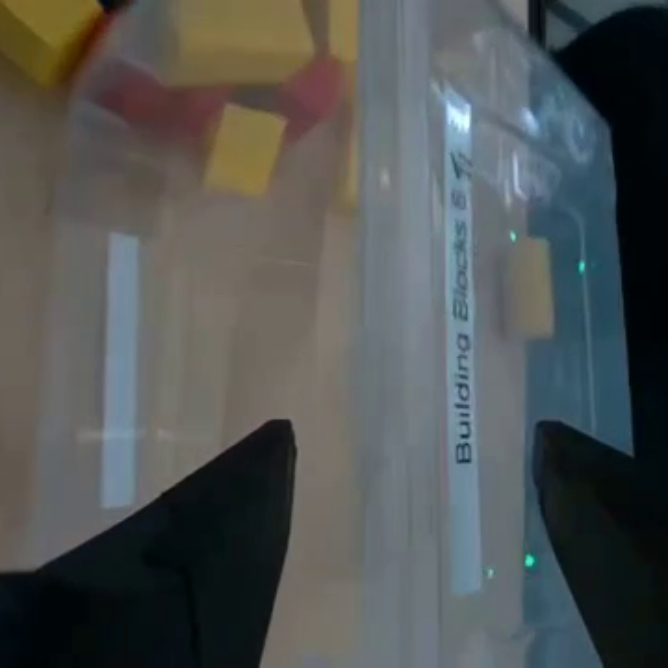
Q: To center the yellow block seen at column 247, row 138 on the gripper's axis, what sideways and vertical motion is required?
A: left by 6.8 centimeters; up by 4.8 centimeters
